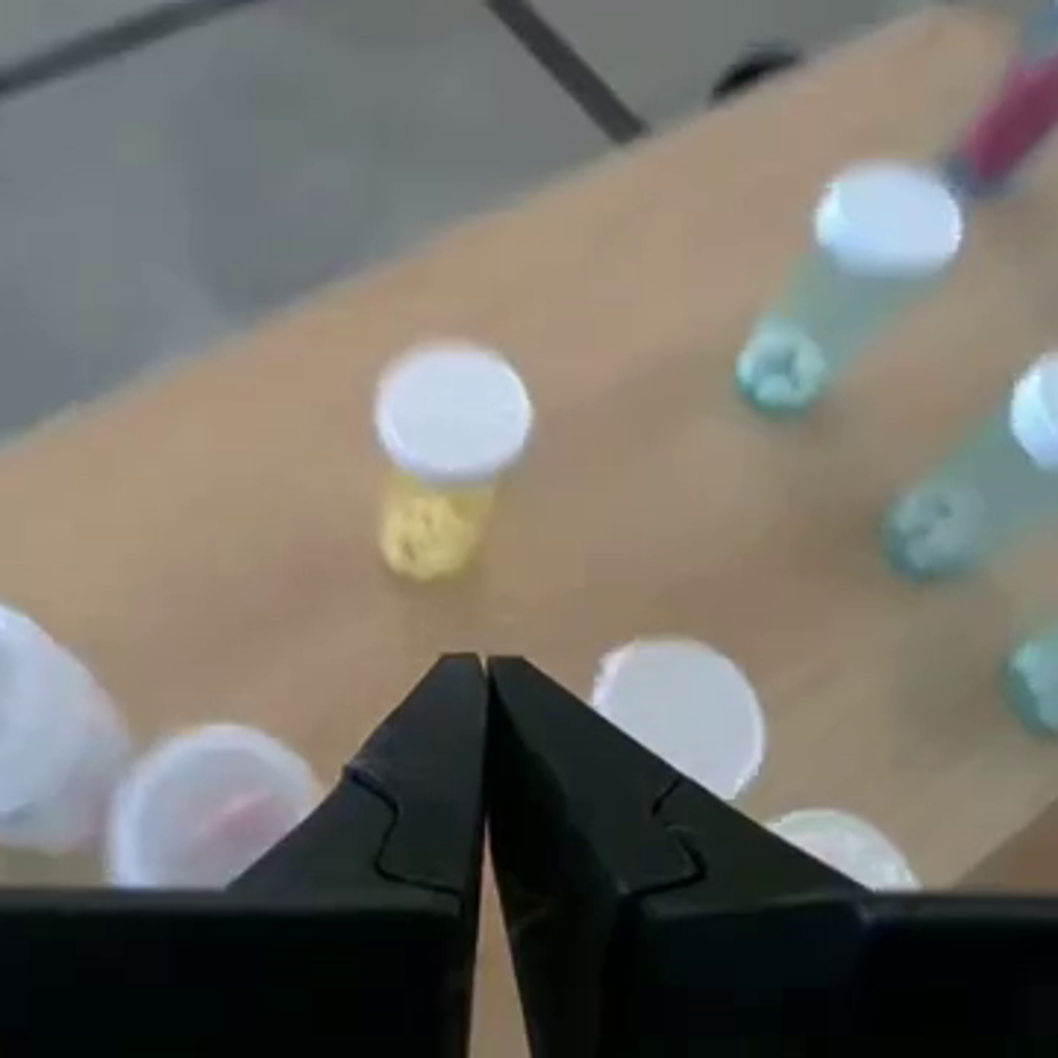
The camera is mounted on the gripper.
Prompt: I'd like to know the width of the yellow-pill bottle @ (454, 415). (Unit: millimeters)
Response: Roughly 22 mm.

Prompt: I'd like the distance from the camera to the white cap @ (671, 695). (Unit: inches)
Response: 5.8 in, roughly.

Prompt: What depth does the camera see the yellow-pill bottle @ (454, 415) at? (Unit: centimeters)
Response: Approximately 16.4 cm.

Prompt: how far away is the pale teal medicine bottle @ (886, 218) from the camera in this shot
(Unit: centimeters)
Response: The camera is 18.9 cm from the pale teal medicine bottle @ (886, 218).

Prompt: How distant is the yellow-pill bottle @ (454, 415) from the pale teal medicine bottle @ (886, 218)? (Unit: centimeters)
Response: Somewhere around 10.0 cm.

